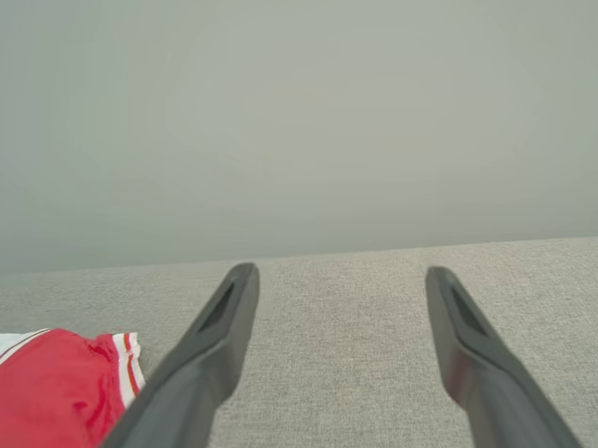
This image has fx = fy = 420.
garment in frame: yes
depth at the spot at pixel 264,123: 55 centimeters
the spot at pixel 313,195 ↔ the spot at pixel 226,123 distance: 15 centimeters
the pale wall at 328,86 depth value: 52 centimeters
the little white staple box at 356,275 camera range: not in frame
